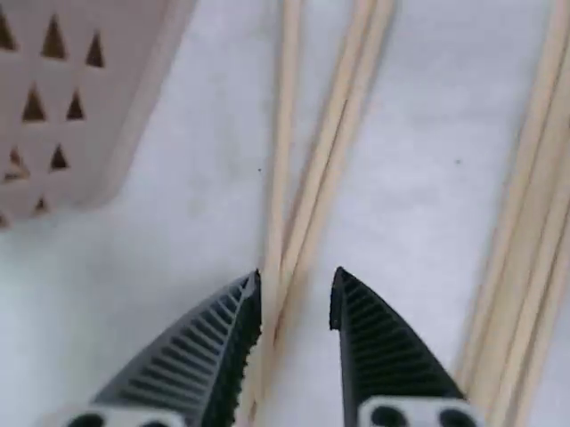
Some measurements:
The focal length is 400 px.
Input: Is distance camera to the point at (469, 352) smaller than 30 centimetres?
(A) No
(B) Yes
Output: B
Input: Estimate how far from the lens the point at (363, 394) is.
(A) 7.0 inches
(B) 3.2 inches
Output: B
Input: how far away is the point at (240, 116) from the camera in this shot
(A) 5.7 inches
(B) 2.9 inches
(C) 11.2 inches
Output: A
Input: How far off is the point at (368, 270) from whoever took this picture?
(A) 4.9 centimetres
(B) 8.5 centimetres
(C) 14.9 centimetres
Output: C
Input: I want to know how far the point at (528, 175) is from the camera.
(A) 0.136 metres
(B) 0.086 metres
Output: A
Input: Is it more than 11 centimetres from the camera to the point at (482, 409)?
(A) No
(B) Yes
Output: B
